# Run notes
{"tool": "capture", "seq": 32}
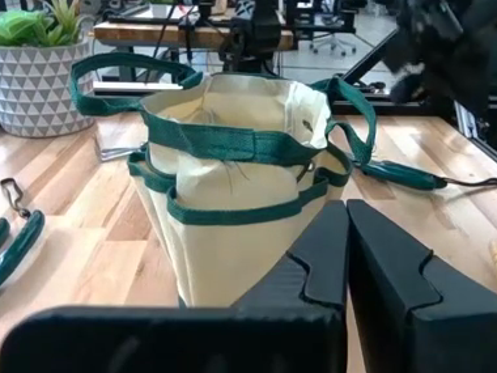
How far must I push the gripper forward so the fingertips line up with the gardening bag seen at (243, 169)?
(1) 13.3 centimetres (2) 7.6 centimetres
(2)
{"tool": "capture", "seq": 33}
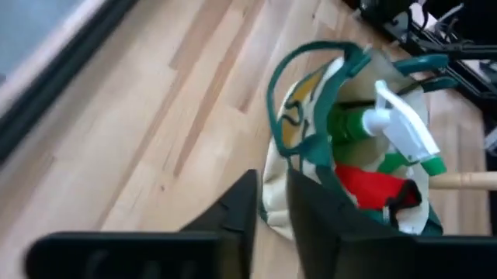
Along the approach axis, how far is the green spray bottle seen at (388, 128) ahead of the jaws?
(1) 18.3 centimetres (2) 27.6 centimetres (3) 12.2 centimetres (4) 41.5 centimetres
(3)
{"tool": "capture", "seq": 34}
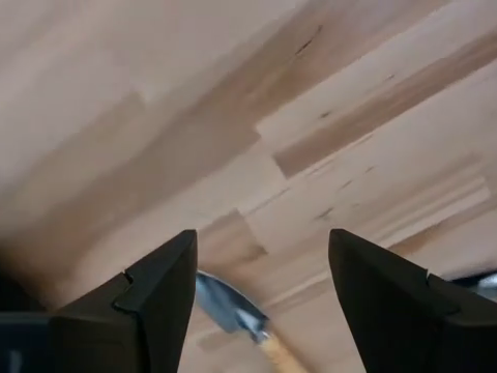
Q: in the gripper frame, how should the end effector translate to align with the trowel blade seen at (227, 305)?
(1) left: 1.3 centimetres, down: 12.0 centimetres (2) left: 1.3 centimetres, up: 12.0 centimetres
(1)
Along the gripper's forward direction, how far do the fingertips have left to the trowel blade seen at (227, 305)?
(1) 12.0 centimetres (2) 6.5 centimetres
(1)
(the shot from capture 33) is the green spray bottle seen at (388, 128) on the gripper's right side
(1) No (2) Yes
(2)
